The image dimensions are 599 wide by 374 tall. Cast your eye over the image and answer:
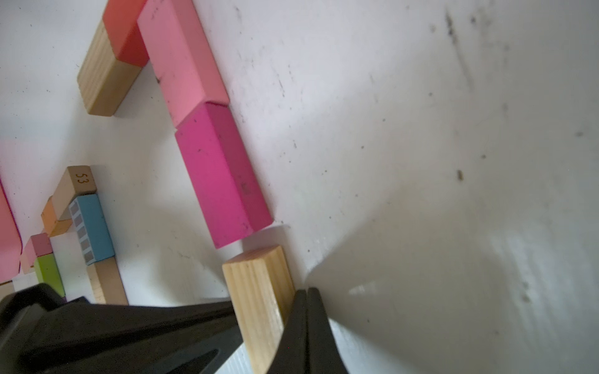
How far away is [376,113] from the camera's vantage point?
0.248 feet

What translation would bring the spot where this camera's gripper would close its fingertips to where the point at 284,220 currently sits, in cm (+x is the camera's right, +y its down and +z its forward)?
(-0.9, -3.4, 0.5)

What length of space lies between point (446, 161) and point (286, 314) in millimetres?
83

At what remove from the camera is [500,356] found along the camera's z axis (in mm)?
70

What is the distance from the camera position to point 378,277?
0.279ft

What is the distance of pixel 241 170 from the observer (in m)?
0.096

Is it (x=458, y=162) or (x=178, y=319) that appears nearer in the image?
(x=458, y=162)

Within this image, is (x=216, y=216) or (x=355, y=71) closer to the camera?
(x=355, y=71)

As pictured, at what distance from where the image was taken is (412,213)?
0.075m

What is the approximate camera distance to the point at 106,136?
179 mm

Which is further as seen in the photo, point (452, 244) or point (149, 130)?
point (149, 130)

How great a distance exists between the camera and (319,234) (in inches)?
3.67

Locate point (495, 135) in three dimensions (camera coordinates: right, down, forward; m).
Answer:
(0.057, -0.013, 0.062)

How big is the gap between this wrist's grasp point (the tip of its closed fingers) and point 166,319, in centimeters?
6.7

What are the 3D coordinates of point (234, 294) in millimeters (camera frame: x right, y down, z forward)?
(-32, 49, 99)

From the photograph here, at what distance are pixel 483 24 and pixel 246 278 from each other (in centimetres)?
11.8

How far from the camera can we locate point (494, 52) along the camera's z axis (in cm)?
6.0

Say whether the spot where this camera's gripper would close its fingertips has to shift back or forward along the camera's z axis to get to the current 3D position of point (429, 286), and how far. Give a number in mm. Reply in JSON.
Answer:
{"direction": "back", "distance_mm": 18}

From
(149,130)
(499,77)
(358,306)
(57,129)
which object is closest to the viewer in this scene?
(499,77)

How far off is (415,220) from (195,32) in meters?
0.125

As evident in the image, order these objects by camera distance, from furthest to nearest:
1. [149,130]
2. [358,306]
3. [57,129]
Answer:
[57,129]
[149,130]
[358,306]

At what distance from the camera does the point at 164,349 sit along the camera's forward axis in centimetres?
8.7

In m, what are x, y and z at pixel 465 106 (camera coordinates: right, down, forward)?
(0.050, -0.022, 0.065)

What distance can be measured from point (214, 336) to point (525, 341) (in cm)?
11.8

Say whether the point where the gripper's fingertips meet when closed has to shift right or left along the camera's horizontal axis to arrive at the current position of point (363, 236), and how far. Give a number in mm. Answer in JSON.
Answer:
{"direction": "right", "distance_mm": 24}

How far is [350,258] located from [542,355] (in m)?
0.063
